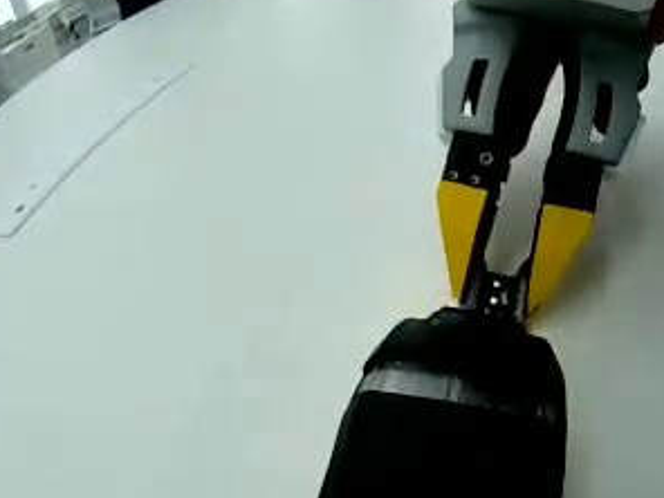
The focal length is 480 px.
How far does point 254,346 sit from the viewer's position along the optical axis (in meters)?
0.206

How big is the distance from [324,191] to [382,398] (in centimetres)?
21.6

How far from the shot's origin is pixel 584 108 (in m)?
0.169

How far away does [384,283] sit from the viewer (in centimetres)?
21.8

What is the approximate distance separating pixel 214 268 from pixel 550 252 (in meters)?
0.168

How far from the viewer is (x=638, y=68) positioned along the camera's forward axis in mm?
159

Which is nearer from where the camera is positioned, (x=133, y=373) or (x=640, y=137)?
(x=133, y=373)

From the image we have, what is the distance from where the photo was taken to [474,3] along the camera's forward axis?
17.4 cm

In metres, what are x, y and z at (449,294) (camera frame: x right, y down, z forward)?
(0.052, 0.020, 0.204)

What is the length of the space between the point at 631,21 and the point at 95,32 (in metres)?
4.313

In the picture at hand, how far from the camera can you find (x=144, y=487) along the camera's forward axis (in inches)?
6.51

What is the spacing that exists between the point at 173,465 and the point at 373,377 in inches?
5.19

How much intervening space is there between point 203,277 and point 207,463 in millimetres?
105

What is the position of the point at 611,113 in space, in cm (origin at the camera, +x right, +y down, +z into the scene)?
(10.9, -6.1, 16.5)

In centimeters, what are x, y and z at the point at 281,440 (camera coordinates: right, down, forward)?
(-2.2, 7.2, 17.1)

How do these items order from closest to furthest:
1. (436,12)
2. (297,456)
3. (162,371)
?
(297,456) < (162,371) < (436,12)

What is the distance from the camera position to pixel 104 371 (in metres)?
0.215

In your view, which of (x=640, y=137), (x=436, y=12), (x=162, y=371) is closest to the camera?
(x=162, y=371)

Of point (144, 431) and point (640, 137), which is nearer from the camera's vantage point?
point (144, 431)

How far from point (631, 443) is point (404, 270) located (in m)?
0.127

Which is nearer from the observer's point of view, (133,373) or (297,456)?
(297,456)

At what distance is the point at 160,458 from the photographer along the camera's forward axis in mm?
174

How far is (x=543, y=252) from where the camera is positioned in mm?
178
